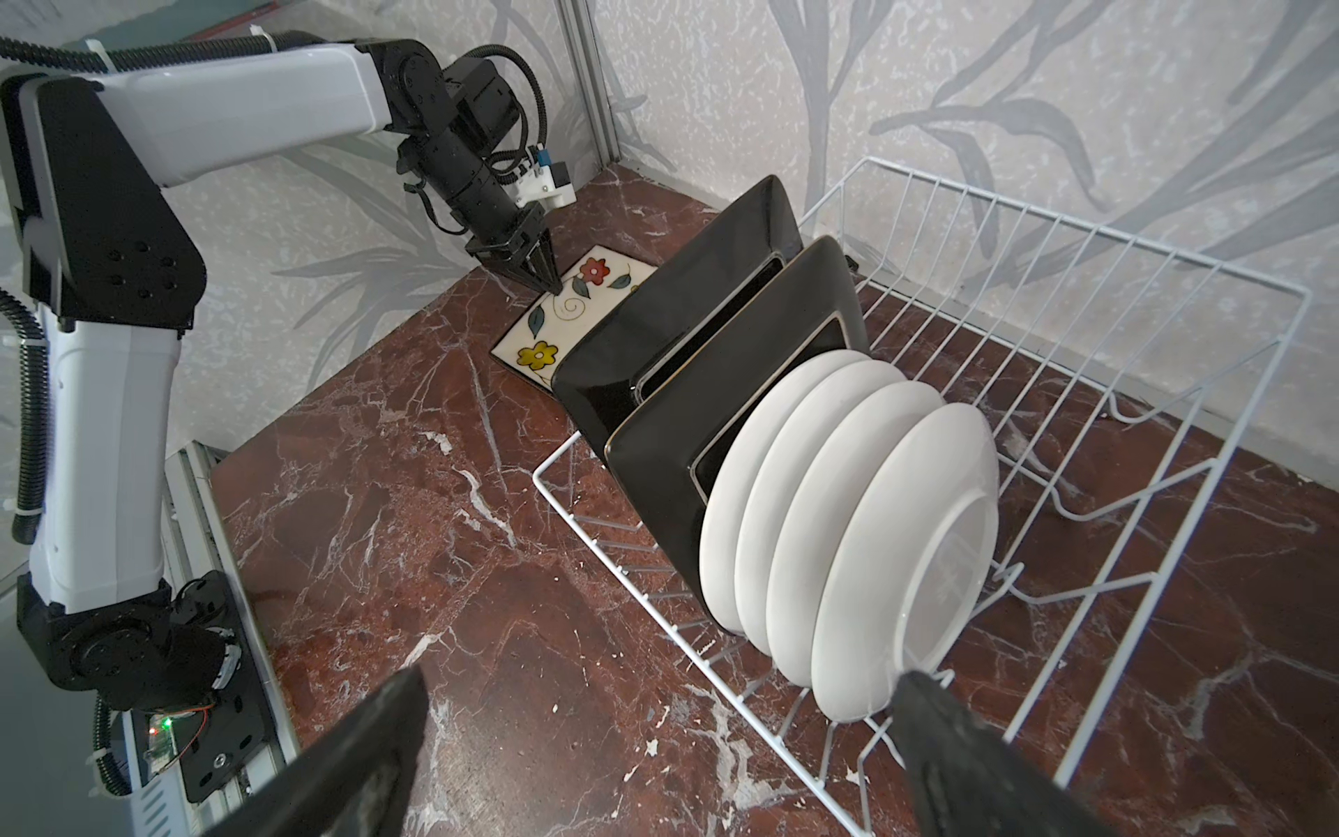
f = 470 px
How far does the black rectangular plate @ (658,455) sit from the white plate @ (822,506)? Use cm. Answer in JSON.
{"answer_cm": 8.9}
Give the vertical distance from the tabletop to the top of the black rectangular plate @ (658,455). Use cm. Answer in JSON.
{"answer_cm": 21.3}
